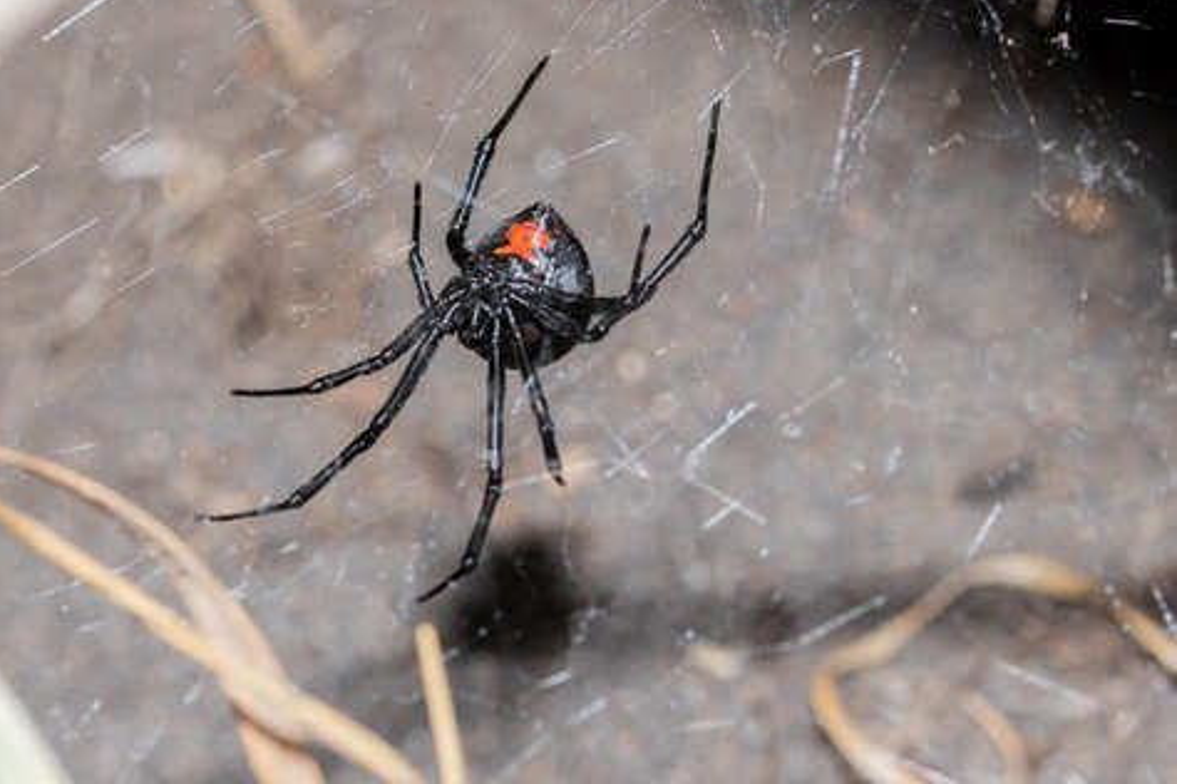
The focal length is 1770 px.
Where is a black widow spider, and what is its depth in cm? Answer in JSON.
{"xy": [492, 321], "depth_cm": 10.2}
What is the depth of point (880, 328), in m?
0.116
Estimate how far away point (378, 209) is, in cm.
10.2
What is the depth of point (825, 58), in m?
0.106
